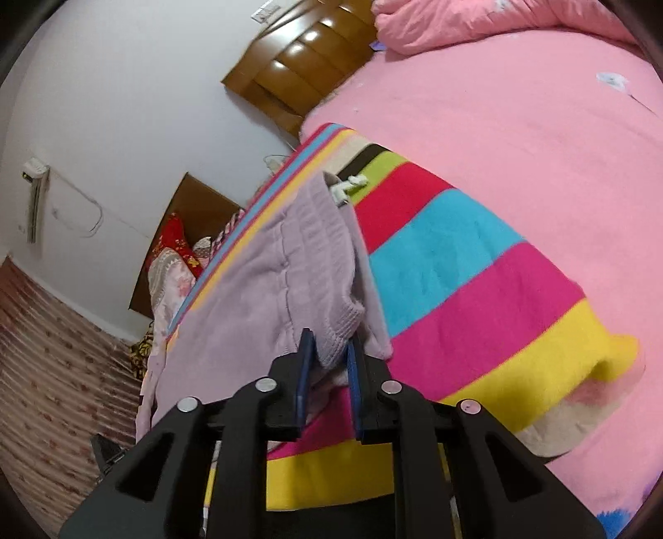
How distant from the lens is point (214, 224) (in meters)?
1.646

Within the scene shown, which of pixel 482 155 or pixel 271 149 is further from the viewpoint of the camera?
pixel 271 149

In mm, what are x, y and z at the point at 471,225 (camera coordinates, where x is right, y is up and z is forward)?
(70, 25, 116)

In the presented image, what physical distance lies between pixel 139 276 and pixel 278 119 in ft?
5.529

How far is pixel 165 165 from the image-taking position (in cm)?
132.4

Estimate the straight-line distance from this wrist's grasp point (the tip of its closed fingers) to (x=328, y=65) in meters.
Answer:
1.492

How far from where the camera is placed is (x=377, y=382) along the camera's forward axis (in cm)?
8.3

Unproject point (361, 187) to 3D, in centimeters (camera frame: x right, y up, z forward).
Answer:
(2.2, 7.0, 19.4)

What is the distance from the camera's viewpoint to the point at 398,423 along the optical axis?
63 millimetres

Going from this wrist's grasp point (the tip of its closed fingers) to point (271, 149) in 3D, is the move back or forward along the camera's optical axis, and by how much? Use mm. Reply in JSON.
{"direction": "forward", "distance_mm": 1337}

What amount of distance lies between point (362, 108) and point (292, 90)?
786mm

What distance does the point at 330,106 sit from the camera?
927mm

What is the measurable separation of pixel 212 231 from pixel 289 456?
5.946 feet

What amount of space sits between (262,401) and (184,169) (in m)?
1.792

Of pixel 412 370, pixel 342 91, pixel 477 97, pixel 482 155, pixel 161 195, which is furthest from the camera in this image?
pixel 161 195

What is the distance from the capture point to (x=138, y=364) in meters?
1.744

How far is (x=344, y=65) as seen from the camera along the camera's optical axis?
3.450 ft

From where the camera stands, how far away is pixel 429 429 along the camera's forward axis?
0.058 m

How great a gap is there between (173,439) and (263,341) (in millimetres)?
122

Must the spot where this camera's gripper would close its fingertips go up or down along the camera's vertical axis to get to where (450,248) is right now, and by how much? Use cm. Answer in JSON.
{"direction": "up", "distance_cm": 5.0}

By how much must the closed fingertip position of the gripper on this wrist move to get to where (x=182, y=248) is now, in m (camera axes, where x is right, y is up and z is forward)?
(-0.968, 0.204, 1.304)

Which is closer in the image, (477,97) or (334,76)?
(477,97)

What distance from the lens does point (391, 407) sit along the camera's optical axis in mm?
71

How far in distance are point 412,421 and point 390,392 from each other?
0.55 inches

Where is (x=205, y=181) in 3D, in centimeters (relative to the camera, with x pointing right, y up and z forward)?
(-85.9, 62.7, 147.8)

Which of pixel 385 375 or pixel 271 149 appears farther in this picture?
pixel 271 149

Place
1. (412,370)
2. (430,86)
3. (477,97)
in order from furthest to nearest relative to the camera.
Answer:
(430,86), (477,97), (412,370)
